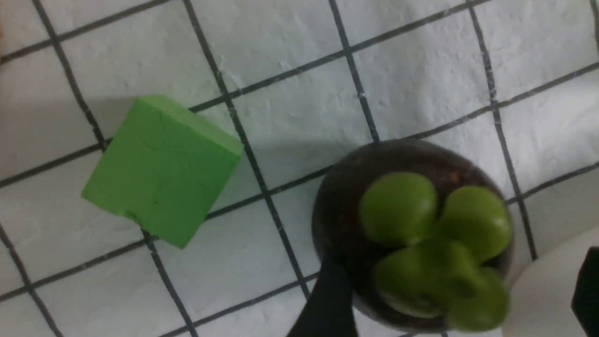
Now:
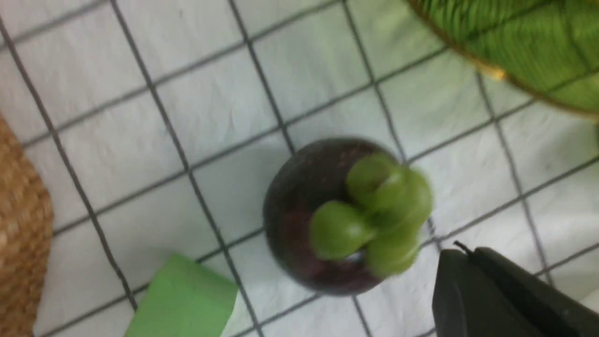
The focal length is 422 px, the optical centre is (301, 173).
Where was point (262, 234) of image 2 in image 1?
[276, 81]
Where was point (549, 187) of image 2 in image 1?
out of view
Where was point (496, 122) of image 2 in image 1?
out of view
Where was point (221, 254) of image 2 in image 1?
[222, 104]
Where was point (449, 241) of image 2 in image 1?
[509, 109]
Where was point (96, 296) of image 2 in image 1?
[60, 147]
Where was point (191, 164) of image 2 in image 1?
out of view
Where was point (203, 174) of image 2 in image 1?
out of view
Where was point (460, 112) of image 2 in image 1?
out of view
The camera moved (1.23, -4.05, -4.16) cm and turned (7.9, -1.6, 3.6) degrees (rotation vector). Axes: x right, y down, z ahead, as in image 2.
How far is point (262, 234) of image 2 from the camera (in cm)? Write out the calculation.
In image 1: (276, 81)
Lens distortion: small
Without the rotation = (276, 81) rotated by (-7.9, 1.6, -3.6) degrees = (284, 142)
Parallax in y = 142 - 234 = -92 px
Pixels from centre = 142 - 173 = -31 px
Depth = (focal length × move down - pixels from centre × move ahead) / parallax = (422 × (-4.05) - (-31) × (-4.16)) / (-92) = (-1709.1 - 128.96) / (-92) = -1838.06 / (-92) = 20.0 cm
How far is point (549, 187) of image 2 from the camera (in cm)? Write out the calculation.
In image 1: out of view, so can't triangulate
Depth by eye ≈ 20.9 cm
